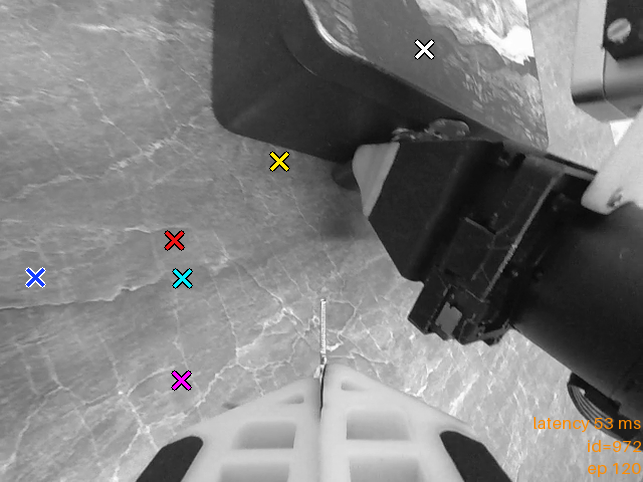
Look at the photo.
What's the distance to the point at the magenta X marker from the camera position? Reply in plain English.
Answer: The camera is separated from the point at the magenta X marker by 5.8 in.
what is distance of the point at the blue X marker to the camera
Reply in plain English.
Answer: The distance from the camera to the point at the blue X marker is 4.9 in.
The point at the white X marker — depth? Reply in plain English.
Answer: In camera coordinates, the point at the white X marker has a depth of 6.0 in.
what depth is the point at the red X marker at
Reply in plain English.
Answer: Measured from the camera, the point at the red X marker is 6.1 in away.
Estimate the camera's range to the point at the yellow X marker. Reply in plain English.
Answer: The scene depth at the point at the yellow X marker is 7.6 in.
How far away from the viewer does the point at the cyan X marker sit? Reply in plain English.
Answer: The depth of the point at the cyan X marker is 6.1 in.
